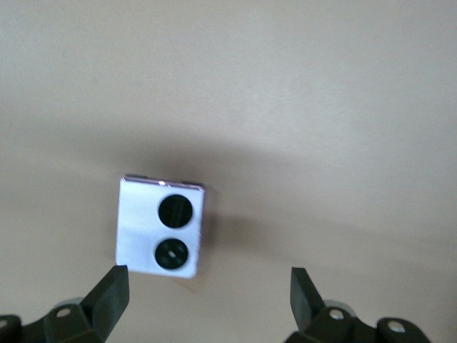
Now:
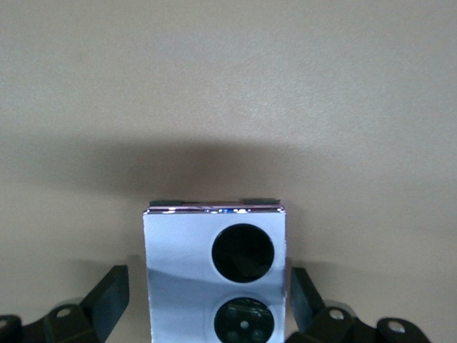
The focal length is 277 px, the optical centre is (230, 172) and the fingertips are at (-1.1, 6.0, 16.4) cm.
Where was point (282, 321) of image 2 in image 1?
[194, 256]
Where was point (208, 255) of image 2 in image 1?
[155, 209]
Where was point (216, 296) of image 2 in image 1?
[157, 235]
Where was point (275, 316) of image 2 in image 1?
[191, 252]
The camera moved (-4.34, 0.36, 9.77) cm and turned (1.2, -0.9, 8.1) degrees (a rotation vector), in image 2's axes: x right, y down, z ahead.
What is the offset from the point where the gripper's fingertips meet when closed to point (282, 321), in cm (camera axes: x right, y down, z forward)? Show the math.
In image 1: (194, 256)
Lens distortion: small
Without the rotation = (194, 256) rotated by (-1.2, 0.9, -8.1) degrees = (211, 266)
Parallax in x = 211 - 282 = -71 px
Pixels from centre = 211 - 230 = -19 px
Depth = (focal length * move right - pixels from centre * move ahead) / parallax = (277 * (-4.34) - (-19) * 9.77) / (-71) = (-1202.18 - (-185.63)) / (-71) = -1016.55 / (-71) = 14.3 cm
Right of the camera = (x - centre x) * depth / focal length = (282 - 230) * 14.3 / 277 = 2.7 cm
Down from the camera = (y - centre y) * depth / focal length = (321 - 172) * 14.3 / 277 = 7.7 cm
Offset = (right, down, depth) - fingertips = (2.7, 7.7, 14.3) - (-1.1, 6.0, 16.4) = (3.8, 1.7, -2.1) cm
Is that point where the fingertips would close? maybe
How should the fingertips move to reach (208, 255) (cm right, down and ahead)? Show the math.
In image 1: (155, 209)
Lens distortion: small
Without the rotation = (155, 209) rotated by (-1.2, 0.9, -8.1) degrees = (166, 225)
Parallax in x = 166 - 208 = -42 px
Pixels from centre = 166 - 230 = -64 px
Depth = (focal length * move right - pixels from centre * move ahead) / parallax = (277 * (-4.34) - (-64) * 9.77) / (-42) = (-1202.18 - (-625.28)) / (-42) = -576.9 / (-42) = 13.7 cm
Right of the camera = (x - centre x) * depth / focal length = (208 - 230) * 13.7 / 277 = -1.1 cm
Down from the camera = (y - centre y) * depth / focal length = (255 - 172) * 13.7 / 277 = 4.1 cm
Offset = (right, down, depth) - fingertips = (-1.1, 4.1, 13.7) - (-1.1, 6.0, 16.4) = (0.0, -1.9, -2.7) cm
Is that point where the fingertips would close? no
